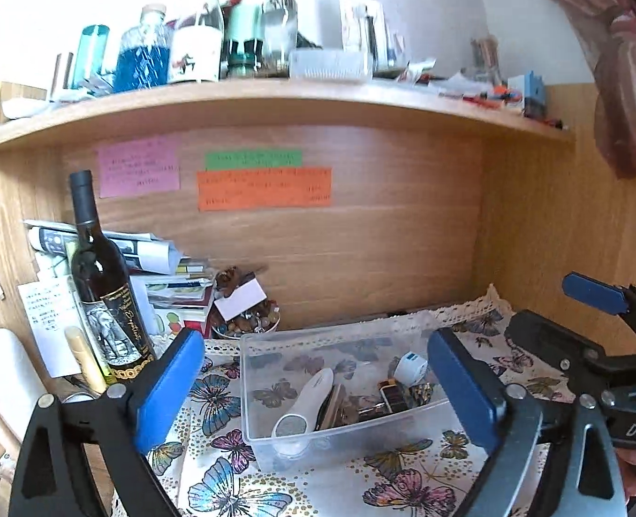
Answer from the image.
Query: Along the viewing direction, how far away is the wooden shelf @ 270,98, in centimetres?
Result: 19.6 cm.
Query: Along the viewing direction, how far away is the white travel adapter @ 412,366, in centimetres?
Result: 32.9 cm.
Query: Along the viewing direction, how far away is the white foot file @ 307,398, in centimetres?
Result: 29.4 cm.
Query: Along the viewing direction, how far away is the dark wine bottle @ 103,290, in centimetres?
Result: 23.6 cm.
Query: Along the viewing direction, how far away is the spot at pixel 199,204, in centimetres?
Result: 40.9 cm.
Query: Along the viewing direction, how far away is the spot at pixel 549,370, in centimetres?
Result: 31.9 cm.
